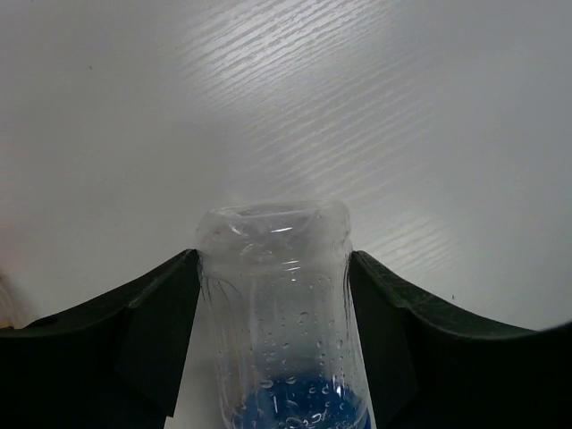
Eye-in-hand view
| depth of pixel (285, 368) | 17.2 cm. |
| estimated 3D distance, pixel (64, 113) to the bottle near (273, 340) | 14.5 cm. |
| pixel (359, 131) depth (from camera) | 17.5 cm. |
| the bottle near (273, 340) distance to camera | 17.1 cm. |
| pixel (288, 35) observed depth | 16.6 cm. |
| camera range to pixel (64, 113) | 16.0 cm. |
